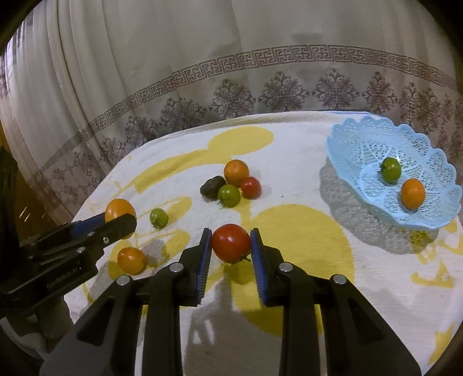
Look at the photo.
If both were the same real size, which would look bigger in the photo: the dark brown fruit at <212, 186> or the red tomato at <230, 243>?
the red tomato
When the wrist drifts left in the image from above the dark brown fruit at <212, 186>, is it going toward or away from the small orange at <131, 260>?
toward
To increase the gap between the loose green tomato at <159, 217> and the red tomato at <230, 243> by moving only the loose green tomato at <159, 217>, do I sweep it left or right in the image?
left
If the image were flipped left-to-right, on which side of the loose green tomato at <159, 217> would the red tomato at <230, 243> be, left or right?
left
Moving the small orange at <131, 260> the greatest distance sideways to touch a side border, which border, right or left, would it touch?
right
